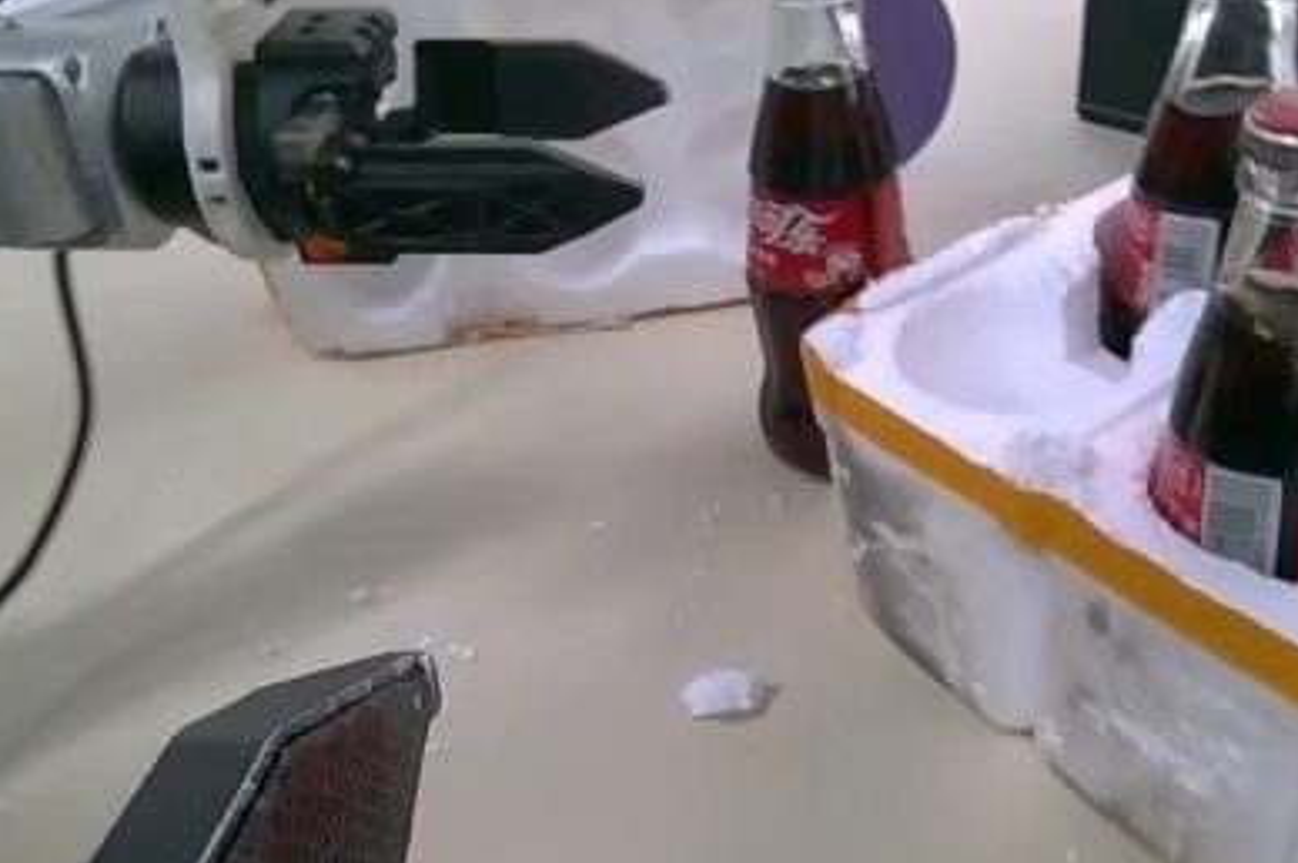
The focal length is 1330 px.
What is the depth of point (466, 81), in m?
0.404
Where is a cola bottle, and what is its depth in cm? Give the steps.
Pixel: (827, 212)
Endpoints: (754, 204), (901, 204)
Size in the image = 901 - 754 = 147 px
Actual size ≈ 5.0 cm
Depth = focal length * actual size / size in the image = 1330 * 5.0 / 147 = 45.2 cm
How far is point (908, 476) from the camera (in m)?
0.338
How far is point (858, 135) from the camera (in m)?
0.412
